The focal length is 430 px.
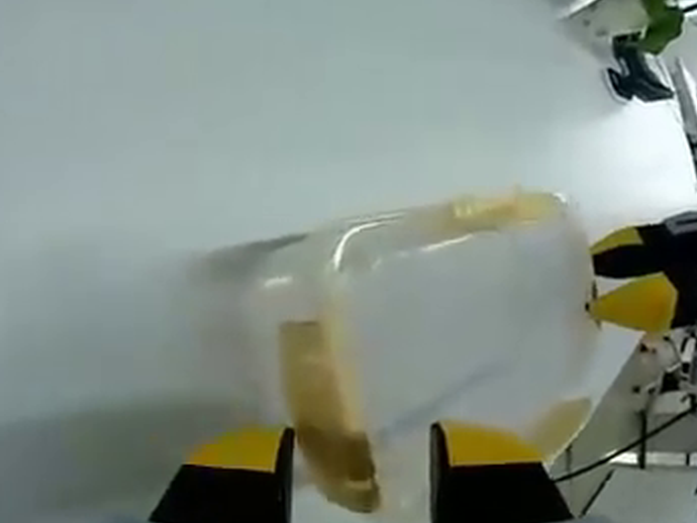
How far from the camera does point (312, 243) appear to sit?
0.646 ft

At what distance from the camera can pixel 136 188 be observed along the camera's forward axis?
6.03 inches

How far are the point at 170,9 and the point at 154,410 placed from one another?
175mm

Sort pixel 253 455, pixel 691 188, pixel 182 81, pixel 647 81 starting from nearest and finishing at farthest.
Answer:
1. pixel 253 455
2. pixel 182 81
3. pixel 647 81
4. pixel 691 188

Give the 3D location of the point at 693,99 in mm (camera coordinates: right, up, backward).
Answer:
(2756, 1241, -2408)

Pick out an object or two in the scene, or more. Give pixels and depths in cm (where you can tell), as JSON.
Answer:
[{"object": "clear container", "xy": [425, 324]}, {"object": "yellow latch", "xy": [324, 412], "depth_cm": 11.4}, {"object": "white table", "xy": [49, 41], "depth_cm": 12.9}]

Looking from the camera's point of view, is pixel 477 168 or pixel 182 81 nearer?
pixel 182 81

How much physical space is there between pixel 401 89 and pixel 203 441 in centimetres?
22.0

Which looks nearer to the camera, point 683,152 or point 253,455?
point 253,455

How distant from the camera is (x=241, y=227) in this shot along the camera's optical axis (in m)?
0.18

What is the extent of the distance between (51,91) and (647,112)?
983mm

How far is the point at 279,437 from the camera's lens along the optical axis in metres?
0.11

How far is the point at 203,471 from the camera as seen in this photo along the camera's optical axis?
85 millimetres

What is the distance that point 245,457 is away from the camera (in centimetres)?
9.4

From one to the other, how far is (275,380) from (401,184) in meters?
0.13

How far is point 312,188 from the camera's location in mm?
202

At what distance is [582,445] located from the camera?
212.0 centimetres

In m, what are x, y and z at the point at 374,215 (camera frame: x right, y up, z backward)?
(0.014, 0.024, -0.224)
